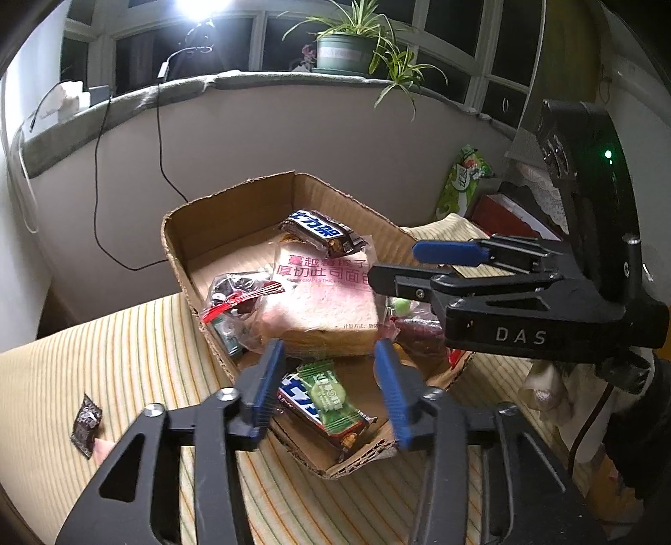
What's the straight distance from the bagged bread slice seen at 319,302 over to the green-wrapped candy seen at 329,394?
roughly 64 mm
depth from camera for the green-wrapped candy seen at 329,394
About 145 mm from the camera.
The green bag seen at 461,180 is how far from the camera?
About 715 mm.
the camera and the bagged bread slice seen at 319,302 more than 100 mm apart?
Yes
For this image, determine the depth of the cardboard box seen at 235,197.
Close to 254 mm.
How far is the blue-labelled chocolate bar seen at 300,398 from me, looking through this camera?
146 mm, roughly.
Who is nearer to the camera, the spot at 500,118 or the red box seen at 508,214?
Pretty sure it's the red box seen at 508,214.
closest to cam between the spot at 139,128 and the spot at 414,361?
The spot at 414,361.
